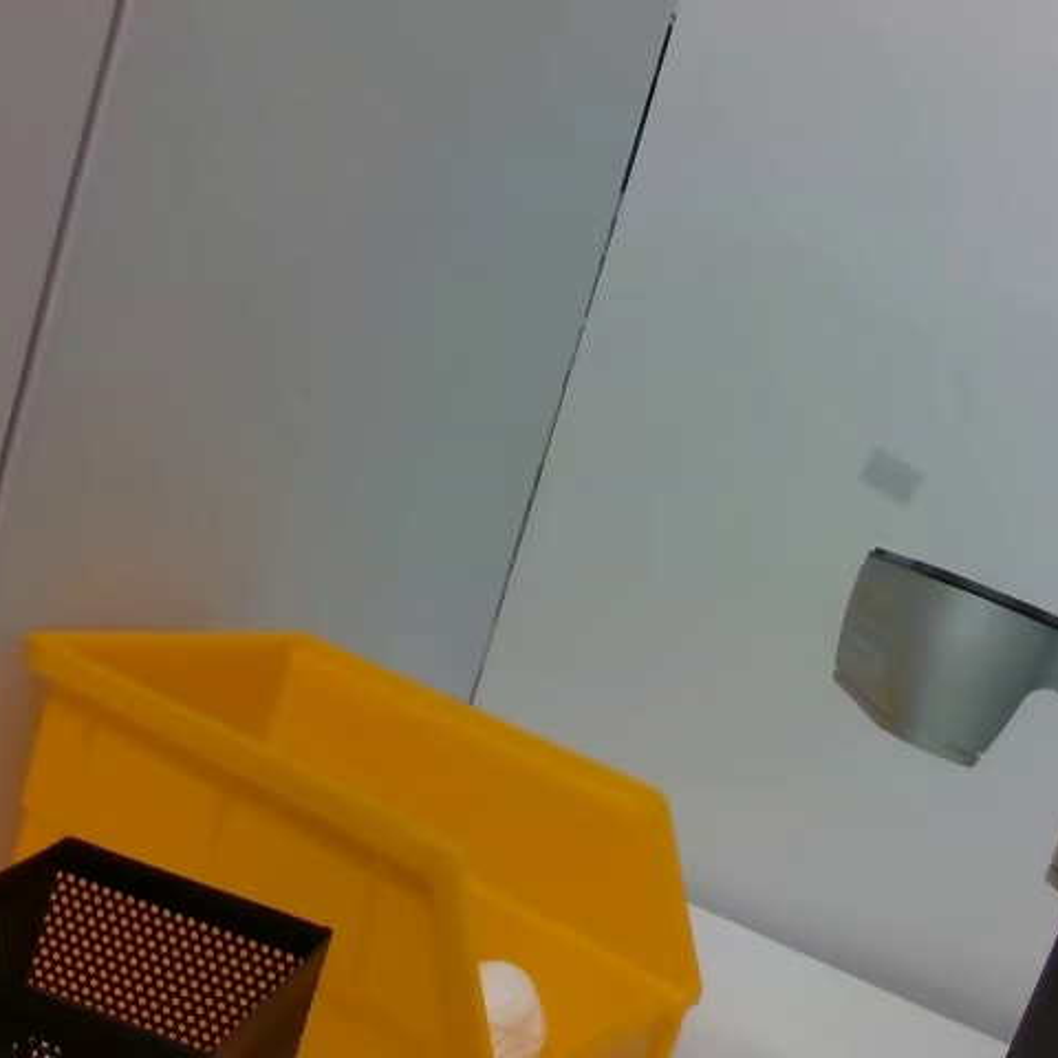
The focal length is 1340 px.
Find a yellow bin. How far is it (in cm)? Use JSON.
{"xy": [274, 770], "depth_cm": 40.7}
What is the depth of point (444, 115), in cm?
59.8
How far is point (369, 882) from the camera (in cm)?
39.3
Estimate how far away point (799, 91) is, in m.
0.758
